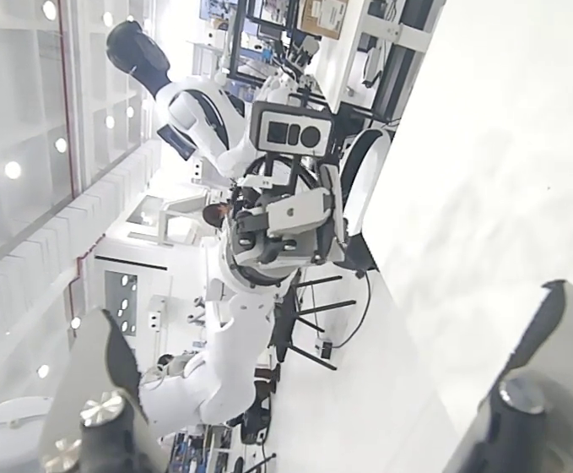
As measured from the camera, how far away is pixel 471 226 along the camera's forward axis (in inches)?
13.31

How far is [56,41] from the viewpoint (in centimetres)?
547.2

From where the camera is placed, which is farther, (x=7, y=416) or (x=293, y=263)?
(x=7, y=416)

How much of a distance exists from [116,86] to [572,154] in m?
6.66

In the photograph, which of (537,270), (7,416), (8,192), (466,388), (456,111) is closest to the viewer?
(537,270)

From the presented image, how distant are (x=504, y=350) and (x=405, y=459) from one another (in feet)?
5.50

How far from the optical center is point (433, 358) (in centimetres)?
34.2

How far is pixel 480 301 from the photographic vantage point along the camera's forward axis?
0.30m

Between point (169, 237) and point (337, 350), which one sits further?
point (169, 237)

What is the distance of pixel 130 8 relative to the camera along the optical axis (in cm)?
578.6

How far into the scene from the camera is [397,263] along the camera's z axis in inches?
18.62

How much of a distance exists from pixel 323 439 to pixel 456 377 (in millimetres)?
2738

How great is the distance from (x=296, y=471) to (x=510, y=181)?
346.9 centimetres

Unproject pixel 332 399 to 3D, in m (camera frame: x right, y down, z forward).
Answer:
(0.372, 1.202, 2.635)

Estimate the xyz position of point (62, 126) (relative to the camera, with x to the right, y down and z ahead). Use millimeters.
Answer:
(-3005, -1439, 5727)

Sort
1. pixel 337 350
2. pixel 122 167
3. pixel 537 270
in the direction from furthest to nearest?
pixel 122 167, pixel 337 350, pixel 537 270

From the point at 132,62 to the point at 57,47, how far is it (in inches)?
183.88

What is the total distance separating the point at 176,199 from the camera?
5849mm

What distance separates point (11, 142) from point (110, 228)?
5.064ft

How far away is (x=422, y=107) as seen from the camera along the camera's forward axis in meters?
0.50

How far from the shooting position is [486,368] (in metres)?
0.27

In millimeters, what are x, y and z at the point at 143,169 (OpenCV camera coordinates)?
(-2091, -950, 6154)

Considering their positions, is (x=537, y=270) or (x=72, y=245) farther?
(x=72, y=245)
